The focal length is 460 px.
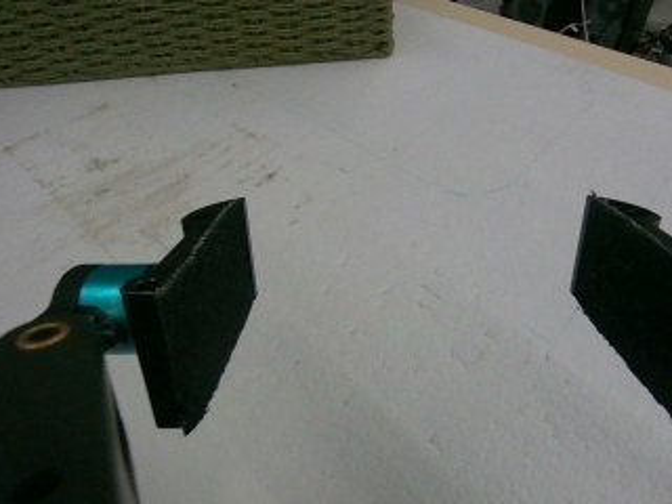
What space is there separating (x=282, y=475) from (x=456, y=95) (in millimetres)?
282

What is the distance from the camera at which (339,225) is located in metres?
0.259

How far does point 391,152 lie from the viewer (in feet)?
0.981

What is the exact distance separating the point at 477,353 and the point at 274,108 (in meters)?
0.238

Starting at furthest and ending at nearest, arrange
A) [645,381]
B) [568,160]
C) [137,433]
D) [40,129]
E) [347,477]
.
[40,129] → [568,160] → [137,433] → [347,477] → [645,381]

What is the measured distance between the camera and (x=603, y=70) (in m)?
0.344

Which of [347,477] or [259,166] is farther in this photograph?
[259,166]

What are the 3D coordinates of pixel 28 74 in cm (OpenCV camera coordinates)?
(-24.6, -14.3, 38.9)

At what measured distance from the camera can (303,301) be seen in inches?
8.92

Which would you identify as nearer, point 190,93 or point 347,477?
point 347,477

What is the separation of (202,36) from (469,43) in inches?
8.78

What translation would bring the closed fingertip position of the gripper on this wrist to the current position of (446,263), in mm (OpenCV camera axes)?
(38, 0, 122)

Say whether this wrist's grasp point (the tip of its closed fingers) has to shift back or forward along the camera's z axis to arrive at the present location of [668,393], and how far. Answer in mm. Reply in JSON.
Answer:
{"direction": "back", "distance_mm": 35}

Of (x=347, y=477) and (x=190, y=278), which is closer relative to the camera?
(x=190, y=278)

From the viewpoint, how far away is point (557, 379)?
186mm

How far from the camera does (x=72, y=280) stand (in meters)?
0.087

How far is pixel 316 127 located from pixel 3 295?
0.674 ft

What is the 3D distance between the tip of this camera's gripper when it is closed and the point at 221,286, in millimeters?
45

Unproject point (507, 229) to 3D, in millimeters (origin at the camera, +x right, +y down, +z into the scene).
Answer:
(94, -12, 244)

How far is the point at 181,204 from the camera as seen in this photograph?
0.928 feet

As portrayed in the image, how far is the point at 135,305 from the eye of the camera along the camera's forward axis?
75mm

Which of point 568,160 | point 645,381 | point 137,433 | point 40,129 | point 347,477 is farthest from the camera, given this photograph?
point 40,129

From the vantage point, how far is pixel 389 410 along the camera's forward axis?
7.33 inches

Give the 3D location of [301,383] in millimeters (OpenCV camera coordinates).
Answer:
(-14, 56, 198)

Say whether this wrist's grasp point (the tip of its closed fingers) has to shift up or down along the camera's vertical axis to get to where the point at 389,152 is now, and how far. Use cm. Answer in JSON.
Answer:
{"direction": "up", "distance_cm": 7.2}

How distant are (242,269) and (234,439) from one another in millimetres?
105

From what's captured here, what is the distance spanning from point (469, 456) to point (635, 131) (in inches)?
9.89
